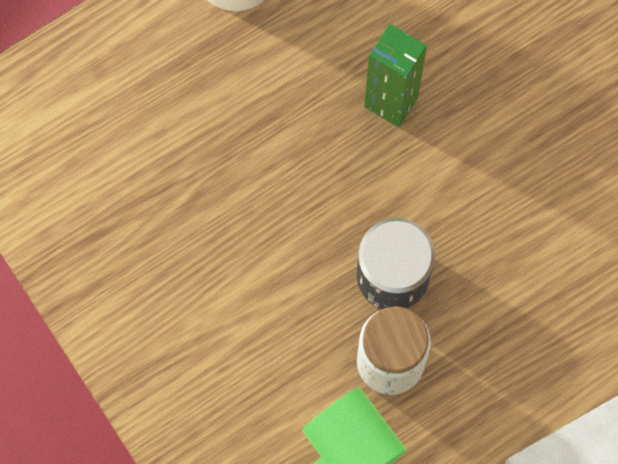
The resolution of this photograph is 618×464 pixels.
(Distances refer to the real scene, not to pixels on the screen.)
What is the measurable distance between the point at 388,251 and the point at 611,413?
0.907ft

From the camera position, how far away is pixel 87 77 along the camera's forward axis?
7.990 feet

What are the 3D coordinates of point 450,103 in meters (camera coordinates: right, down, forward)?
(0.146, -0.132, 2.430)

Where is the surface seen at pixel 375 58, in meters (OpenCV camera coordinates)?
(0.063, -0.164, 2.239)

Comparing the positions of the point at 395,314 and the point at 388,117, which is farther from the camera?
the point at 388,117

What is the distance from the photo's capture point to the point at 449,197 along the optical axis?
2.409 meters

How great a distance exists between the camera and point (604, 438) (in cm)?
232.6

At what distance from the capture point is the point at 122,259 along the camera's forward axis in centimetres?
239.6

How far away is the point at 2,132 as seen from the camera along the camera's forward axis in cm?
242.4

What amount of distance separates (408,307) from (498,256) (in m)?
0.107

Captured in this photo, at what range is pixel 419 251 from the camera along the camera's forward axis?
2.286 meters

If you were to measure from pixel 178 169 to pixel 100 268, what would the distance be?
0.128 m

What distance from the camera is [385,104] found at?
7.780ft

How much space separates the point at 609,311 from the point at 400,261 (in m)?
0.243

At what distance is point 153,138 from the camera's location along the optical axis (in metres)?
2.422
